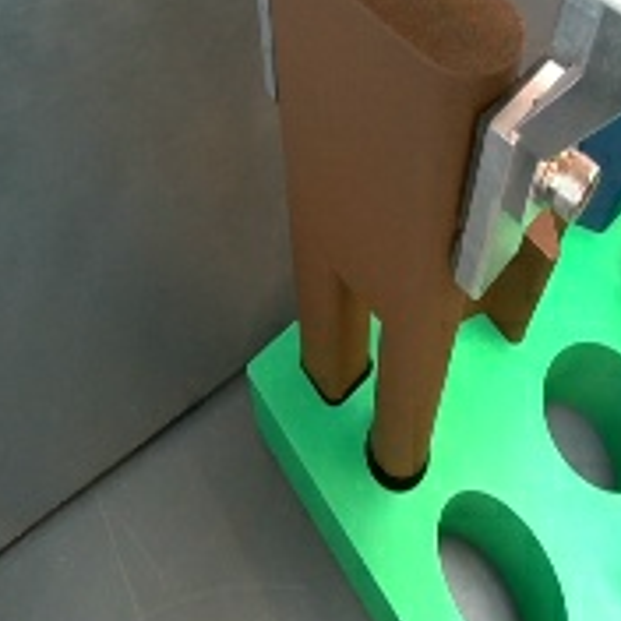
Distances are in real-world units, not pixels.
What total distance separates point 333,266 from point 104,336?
5.20 inches

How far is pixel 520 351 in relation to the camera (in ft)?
0.811

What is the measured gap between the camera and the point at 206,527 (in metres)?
0.271

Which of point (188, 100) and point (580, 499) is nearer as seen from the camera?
point (580, 499)

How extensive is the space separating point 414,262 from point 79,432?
0.627 feet

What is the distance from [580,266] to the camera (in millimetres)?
266

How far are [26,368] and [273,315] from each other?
4.61 inches

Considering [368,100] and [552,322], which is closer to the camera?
[368,100]

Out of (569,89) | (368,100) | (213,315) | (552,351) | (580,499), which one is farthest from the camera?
(213,315)

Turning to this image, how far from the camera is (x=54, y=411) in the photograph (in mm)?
263

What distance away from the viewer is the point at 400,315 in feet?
0.540

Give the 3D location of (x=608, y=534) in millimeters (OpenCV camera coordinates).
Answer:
(118, 67, 214)

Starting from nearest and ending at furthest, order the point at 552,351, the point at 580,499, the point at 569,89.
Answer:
the point at 569,89, the point at 580,499, the point at 552,351

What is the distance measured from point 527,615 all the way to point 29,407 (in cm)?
23.2

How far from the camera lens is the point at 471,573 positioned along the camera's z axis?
0.256 meters

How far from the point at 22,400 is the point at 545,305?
0.797 ft

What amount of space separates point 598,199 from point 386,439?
14.4 cm

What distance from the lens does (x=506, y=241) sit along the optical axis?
128mm

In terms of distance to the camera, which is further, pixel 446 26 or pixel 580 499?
pixel 580 499

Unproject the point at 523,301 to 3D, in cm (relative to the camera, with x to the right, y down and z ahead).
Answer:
(9.0, -0.3, 22.6)

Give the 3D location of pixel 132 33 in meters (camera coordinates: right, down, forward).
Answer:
(-0.080, -0.094, 0.249)

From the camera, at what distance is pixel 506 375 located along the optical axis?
0.795 ft

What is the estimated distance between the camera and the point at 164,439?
11.39 inches
